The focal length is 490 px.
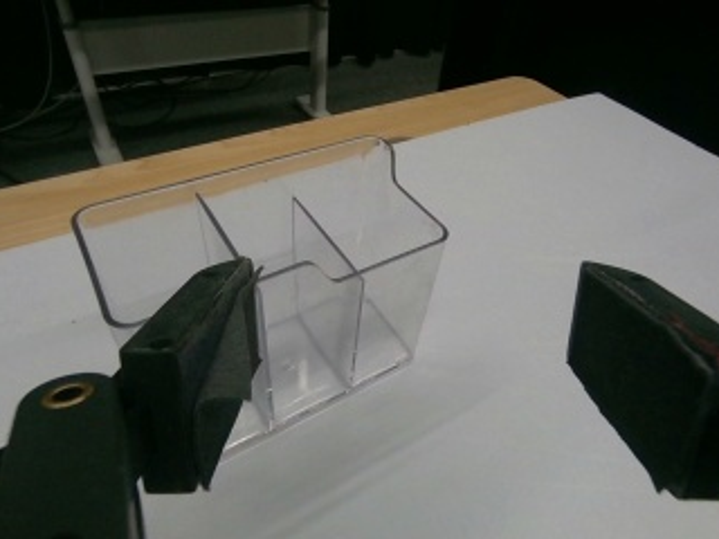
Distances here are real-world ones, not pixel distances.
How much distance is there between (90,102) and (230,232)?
1.488m

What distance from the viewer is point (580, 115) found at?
0.482 m

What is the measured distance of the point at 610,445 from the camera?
0.768 feet

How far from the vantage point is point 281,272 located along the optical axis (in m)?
0.155

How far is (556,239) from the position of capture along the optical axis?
1.147ft

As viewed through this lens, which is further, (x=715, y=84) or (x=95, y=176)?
(x=715, y=84)

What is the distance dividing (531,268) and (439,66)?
2.259 metres

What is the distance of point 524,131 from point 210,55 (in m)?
1.378

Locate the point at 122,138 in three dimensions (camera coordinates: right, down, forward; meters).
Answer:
(-0.787, -0.437, 1.617)

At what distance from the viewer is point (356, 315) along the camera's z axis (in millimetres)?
197

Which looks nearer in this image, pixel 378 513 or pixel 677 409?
pixel 677 409

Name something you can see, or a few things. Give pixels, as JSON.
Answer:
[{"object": "organizer", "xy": [272, 270]}]

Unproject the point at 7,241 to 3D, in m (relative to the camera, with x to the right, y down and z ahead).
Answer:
(-0.234, -0.019, 0.323)

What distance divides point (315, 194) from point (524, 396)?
0.486ft

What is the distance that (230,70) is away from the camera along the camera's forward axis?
202.7cm

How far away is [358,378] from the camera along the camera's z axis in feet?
0.774

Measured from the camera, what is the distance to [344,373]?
8.86 inches
